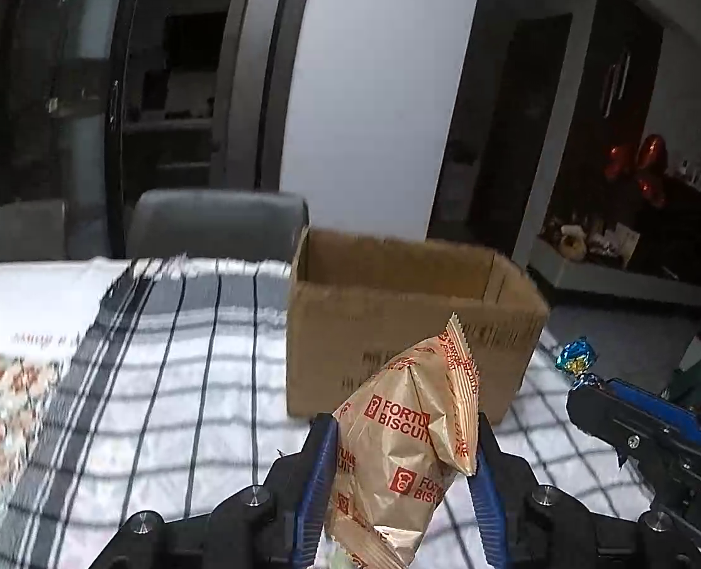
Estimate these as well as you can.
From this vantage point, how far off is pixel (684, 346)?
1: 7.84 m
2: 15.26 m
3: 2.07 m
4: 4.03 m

3

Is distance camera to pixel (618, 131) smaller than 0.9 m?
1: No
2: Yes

1

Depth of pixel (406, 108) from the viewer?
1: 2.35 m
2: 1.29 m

2

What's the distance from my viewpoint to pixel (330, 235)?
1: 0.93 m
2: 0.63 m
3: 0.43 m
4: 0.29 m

3

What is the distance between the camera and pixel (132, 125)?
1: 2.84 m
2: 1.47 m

1

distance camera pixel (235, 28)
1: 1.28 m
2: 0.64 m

1

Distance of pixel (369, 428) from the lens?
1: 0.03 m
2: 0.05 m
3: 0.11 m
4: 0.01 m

3

